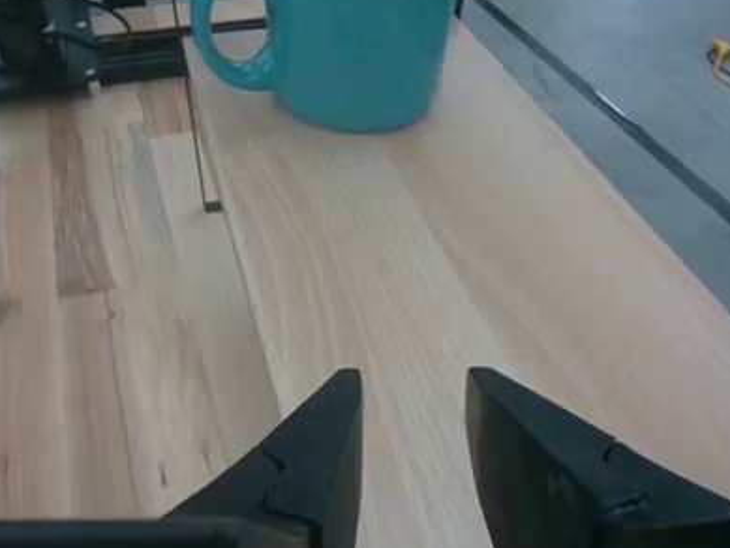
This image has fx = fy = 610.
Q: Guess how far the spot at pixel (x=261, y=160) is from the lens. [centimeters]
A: about 31 cm
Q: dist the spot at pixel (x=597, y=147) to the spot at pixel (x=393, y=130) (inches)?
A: about 81 in
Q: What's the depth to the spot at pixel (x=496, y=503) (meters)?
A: about 0.09 m
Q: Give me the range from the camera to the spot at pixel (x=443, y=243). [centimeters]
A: about 28 cm
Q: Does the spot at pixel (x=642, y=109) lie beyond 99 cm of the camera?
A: yep
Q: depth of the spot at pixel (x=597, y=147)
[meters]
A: about 2.21 m
